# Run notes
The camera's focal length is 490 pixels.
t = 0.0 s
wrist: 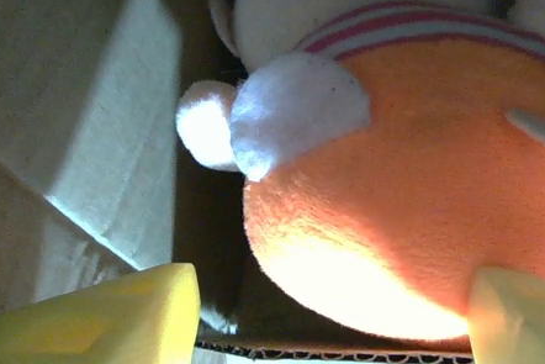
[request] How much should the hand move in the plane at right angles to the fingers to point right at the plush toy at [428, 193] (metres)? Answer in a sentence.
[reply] Translate 0.018 m to the right and 0.019 m up.
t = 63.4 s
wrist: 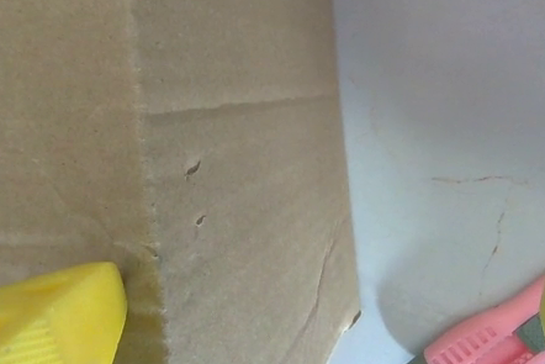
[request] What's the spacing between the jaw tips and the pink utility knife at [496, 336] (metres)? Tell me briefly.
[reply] approx 0.165 m
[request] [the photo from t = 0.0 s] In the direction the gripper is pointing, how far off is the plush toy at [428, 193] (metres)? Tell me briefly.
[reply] 0.006 m in the pointing direction.
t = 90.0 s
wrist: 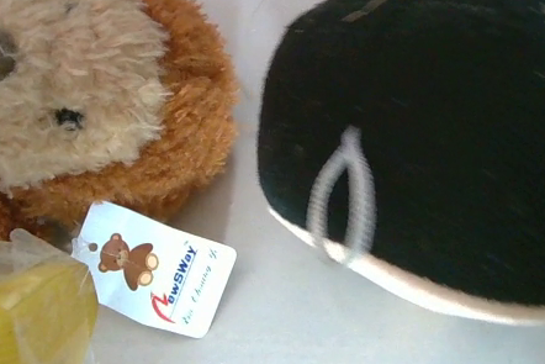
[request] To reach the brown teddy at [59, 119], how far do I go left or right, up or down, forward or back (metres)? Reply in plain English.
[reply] 0.088 m to the left, 0.002 m up and 0.068 m forward to reach the brown teddy at [59, 119].
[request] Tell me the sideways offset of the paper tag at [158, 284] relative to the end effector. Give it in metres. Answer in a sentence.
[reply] My estimate is 0.060 m to the left.
